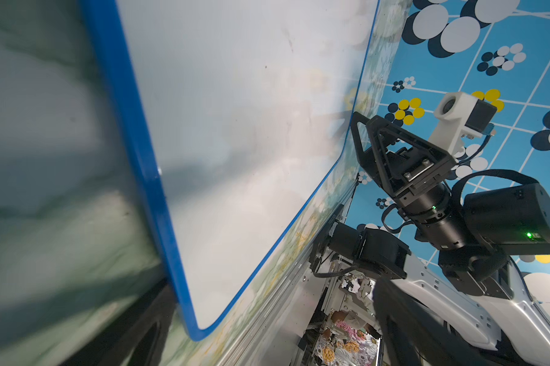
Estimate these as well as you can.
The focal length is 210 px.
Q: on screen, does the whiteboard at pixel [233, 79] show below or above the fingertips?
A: above
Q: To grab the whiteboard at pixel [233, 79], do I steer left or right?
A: left
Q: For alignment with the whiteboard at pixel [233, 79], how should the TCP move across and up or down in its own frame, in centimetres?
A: left 1.6, up 8.2
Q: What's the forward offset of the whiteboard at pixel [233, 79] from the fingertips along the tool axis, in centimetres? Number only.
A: 3.5
